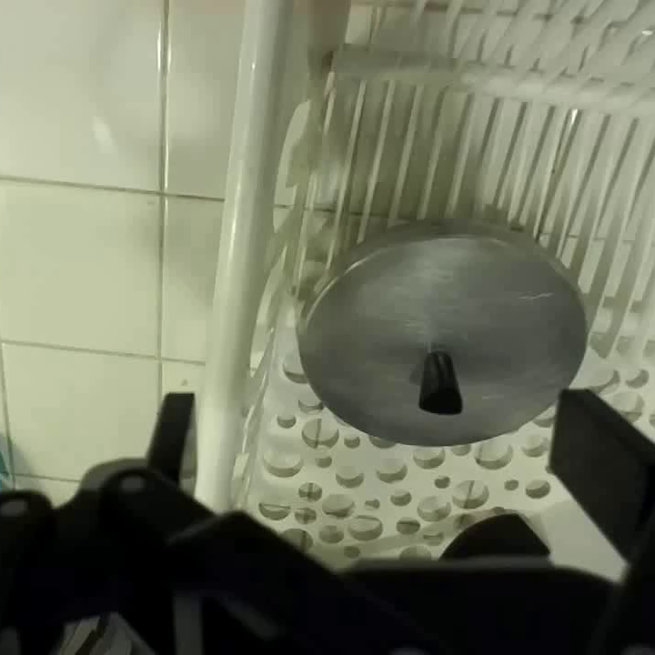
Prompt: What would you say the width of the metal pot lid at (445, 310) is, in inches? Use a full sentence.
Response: To fit around the metal pot lid at (445, 310), the fingers should spread 6.1 in.

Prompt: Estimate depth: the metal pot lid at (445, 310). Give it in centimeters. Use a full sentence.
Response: The estimated depth of the metal pot lid at (445, 310) from the camera is 35.9 cm.

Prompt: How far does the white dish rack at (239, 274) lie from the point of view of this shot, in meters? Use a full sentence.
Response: The distance from the camera to the white dish rack at (239, 274) is 0.304 m.

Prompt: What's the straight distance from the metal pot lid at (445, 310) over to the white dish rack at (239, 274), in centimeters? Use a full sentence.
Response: The segment joining the metal pot lid at (445, 310) and the white dish rack at (239, 274) has a length of 12.3 cm.

